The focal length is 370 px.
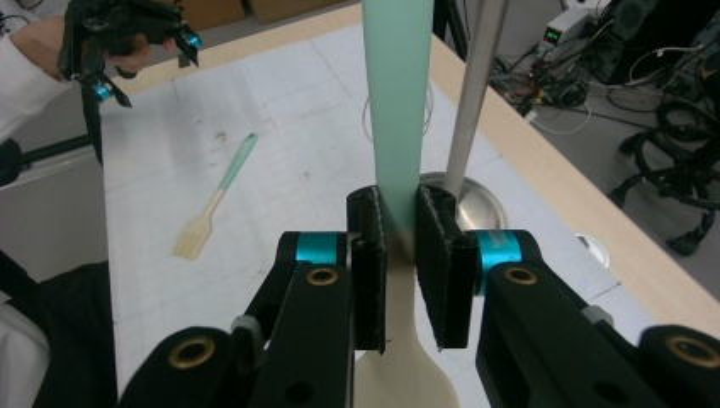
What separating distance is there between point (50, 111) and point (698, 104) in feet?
8.351

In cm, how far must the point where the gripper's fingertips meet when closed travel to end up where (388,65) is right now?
4.9

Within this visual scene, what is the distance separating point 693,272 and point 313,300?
1352mm

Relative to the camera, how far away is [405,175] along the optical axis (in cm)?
9.3

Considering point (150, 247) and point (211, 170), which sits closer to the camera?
point (150, 247)

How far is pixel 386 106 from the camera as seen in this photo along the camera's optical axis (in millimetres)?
85

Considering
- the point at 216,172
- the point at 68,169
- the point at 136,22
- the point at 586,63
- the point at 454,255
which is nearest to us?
the point at 454,255

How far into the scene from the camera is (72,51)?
0.397m

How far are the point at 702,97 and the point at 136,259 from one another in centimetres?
177.5

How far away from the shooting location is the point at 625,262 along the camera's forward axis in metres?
0.416

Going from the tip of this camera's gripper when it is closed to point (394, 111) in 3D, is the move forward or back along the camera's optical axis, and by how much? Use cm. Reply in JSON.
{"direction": "back", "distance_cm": 2.7}

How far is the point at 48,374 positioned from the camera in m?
0.458

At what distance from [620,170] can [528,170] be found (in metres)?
0.992

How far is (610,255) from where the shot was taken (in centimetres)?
42.1

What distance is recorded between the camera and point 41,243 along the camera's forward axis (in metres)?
1.202

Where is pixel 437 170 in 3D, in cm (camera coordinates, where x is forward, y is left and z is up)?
(48.5, -10.1, 4.2)

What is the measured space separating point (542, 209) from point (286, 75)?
0.442 meters

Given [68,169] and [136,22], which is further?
[68,169]

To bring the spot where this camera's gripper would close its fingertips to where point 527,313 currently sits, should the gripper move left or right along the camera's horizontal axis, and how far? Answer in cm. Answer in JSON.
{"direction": "right", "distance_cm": 1.7}

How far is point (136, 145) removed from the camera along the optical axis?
54.5 centimetres

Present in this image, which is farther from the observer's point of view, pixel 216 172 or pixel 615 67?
pixel 615 67

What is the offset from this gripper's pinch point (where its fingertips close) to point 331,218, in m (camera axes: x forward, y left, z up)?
(0.340, 0.043, -0.012)

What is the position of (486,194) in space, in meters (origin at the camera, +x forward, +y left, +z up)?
(0.452, -0.155, 0.011)

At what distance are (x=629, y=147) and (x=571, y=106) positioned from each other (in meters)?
0.262

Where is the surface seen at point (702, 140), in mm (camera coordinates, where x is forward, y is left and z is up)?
(1257, -1173, 216)

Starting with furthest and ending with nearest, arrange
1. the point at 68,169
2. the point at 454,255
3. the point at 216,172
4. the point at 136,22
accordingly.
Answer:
the point at 68,169 > the point at 216,172 > the point at 136,22 > the point at 454,255

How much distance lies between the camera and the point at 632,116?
1.359 meters
